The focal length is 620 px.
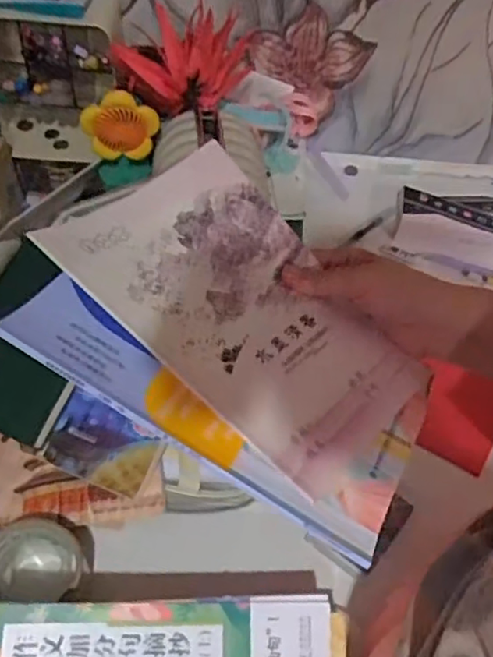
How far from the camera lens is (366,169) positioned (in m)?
0.890

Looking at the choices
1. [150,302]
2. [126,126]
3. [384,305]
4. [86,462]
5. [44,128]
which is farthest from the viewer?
[44,128]

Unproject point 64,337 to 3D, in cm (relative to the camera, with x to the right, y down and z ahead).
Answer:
(-11.3, 0.6, 38.2)

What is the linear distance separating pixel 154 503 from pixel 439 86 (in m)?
0.620

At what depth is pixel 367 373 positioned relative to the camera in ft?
1.391

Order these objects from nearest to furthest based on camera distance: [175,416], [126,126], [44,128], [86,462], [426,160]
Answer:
1. [175,416]
2. [86,462]
3. [126,126]
4. [44,128]
5. [426,160]

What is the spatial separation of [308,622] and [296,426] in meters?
0.191

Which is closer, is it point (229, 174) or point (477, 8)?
point (229, 174)

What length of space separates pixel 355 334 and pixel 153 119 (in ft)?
1.206

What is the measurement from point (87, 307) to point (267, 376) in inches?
4.96

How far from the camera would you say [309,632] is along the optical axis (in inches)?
18.08

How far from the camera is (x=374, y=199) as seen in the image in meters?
0.855

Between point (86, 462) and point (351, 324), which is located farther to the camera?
point (86, 462)

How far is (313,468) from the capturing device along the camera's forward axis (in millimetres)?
359

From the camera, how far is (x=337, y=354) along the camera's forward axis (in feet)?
1.414

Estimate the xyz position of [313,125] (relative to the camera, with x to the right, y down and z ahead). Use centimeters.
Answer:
(8.9, -26.4, 84.1)

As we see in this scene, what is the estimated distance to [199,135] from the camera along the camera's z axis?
2.266 ft

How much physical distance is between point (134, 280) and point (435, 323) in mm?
215

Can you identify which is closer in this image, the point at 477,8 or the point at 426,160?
the point at 477,8

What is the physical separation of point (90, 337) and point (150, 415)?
0.070 meters

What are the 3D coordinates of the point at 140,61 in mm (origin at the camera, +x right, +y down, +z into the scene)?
(-109, -271, 659)

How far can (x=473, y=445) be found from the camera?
0.634m

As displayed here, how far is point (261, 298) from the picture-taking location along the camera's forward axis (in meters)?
0.450
